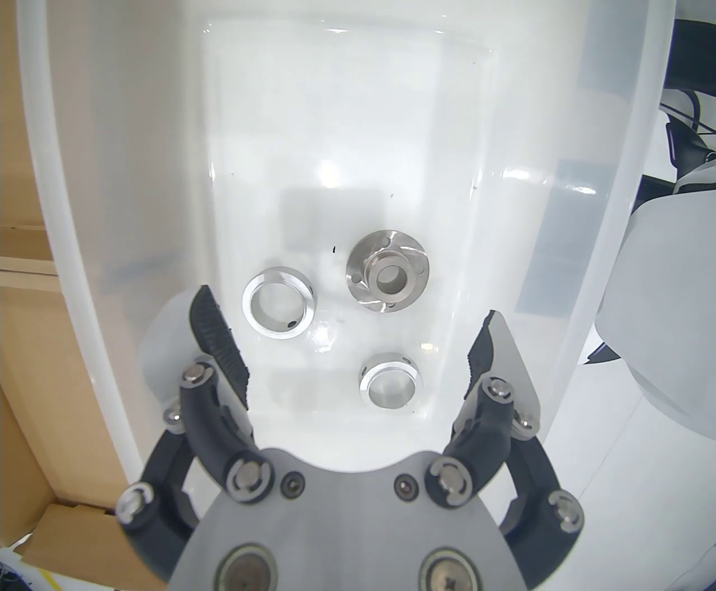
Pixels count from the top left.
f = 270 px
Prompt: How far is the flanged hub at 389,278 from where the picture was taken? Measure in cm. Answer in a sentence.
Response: The flanged hub at 389,278 has a depth from the camera of 16.9 cm.

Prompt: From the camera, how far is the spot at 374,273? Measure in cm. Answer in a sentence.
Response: The range from the camera to the spot at 374,273 is 16.4 cm.

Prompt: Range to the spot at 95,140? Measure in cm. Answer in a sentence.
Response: In this image, the depth of the spot at 95,140 is roughly 9.2 cm.

